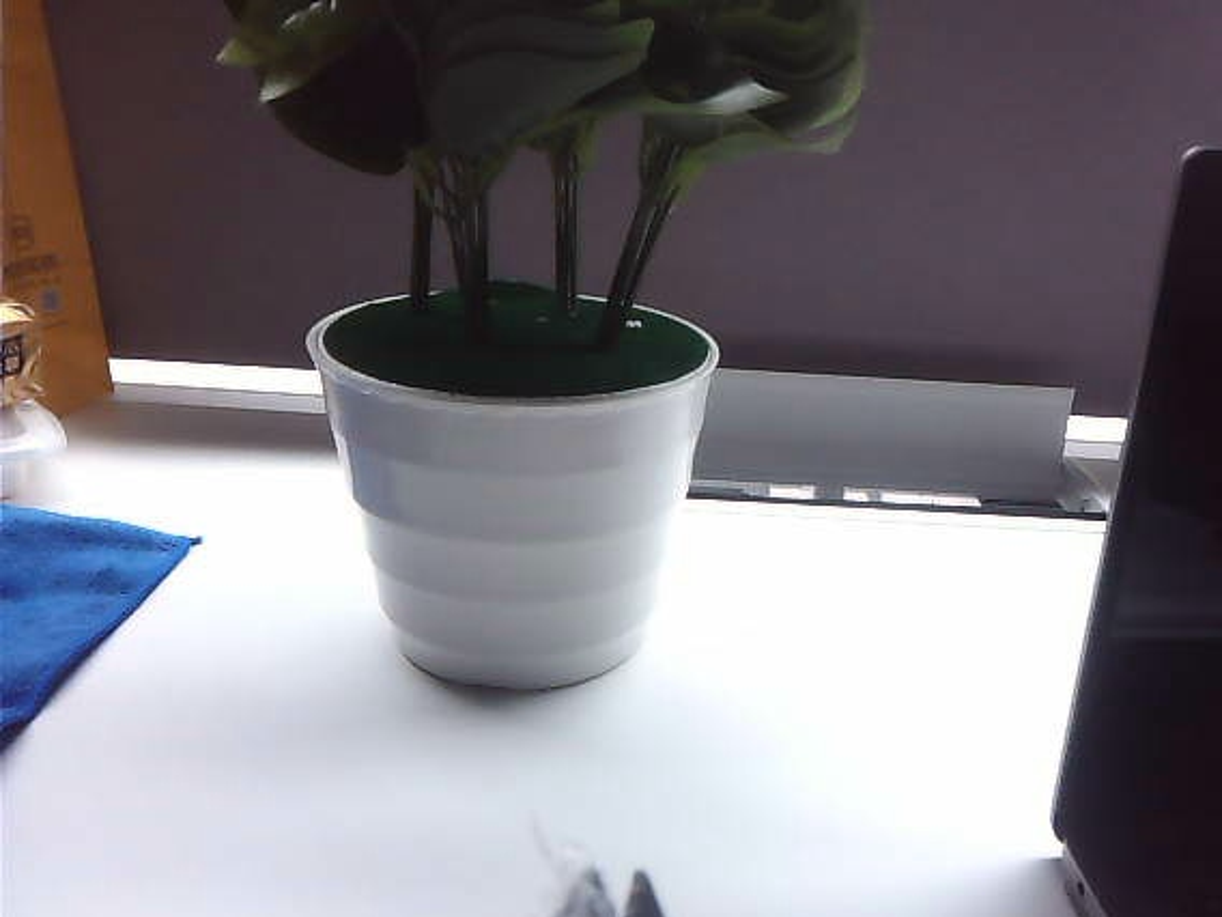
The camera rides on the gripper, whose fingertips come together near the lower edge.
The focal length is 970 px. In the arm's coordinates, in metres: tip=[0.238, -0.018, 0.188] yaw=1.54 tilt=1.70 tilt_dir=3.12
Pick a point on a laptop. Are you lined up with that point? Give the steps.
Laptop: pixel (1216, 791)
Where the gripper would land, going straight down: below the picture
Offset right in the picture ≈ 0.174 m
Offset up in the picture ≈ 0.186 m
Picture right, in the arm's axes = (cos(yaw), sin(yaw)) = (cos(1.54), sin(1.54)) = (0.031, 1.000)
Picture up, in the arm's axes = (-sin(yaw), cos(yaw)) = (-1.000, 0.031)
Move = offset right × picture right + offset up × picture up = 0.174 × (0.031, 1.000) + 0.186 × (-1.000, 0.031) = (-0.181, 0.180) m
Target = tip + move = (0.238, -0.018) + (-0.181, 0.180) = (0.057, 0.162) m
Length of the move = √((-0.181)² + 0.180²) = 0.255 m
Lined up (within 0.02 m)? 0.255 ≥ 0.02, so no
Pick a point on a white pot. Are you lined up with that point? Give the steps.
White pot: pixel (519, 515)
Where the gripper would land, going straight down: below the picture
Offset right in the picture ≈ -0.059 m
Offset up in the picture ≈ 0.254 m
Picture right, in the arm's axes = (cos(yaw), sin(yaw)) = (cos(1.54), sin(1.54)) = (0.031, 1.000)
Picture up, in the arm's axes = (-sin(yaw), cos(yaw)) = (-1.000, 0.031)
Move = offset right × picture right + offset up × picture up = -0.059 × (0.031, 1.000) + 0.254 × (-1.000, 0.031) = (-0.256, -0.051) m
Target = tip + move = (0.238, -0.018) + (-0.256, -0.051) = (-0.018, -0.069) m
Length of the move = √((-0.256)² + (-0.051)²) = 0.261 m
Lined up (within 0.02 m)? 0.261 ≥ 0.02, so no
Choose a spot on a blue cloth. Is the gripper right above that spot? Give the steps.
Blue cloth: pixel (74, 571)
Where the gripper would land, going straight down: below the picture
Offset right in the picture ≈ -0.277 m
Offset up in the picture ≈ 0.331 m
Picture right, in the arm's axes = (cos(yaw), sin(yaw)) = (cos(1.54), sin(1.54)) = (0.031, 1.000)
Picture up, in the arm's axes = (-sin(yaw), cos(yaw)) = (-1.000, 0.031)
Move = offset right × picture right + offset up × picture up = -0.277 × (0.031, 1.000) + 0.331 × (-1.000, 0.031) = (-0.340, -0.267) m
Target = tip + move = (0.238, -0.018) + (-0.340, -0.267) = (-0.102, -0.285) m
Length of the move = √((-0.340)² + (-0.267)²) = 0.432 m
Lined up (within 0.02 m)? 0.432 ≥ 0.02, so no
